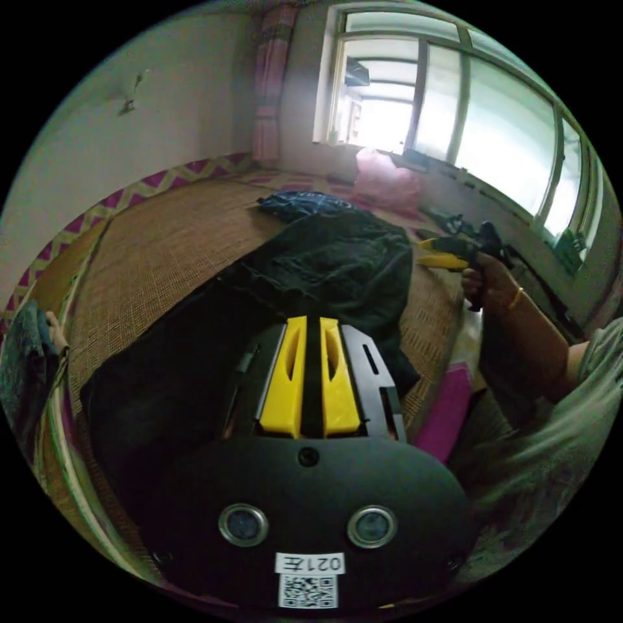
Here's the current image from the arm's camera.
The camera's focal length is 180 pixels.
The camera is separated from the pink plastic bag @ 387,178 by 86.9 cm.
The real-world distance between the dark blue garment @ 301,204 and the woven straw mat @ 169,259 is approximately 52.6 cm.
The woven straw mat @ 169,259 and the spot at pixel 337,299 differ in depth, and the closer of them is the spot at pixel 337,299.
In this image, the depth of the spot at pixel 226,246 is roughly 52.2 cm.
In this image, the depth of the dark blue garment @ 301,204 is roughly 64.8 cm.
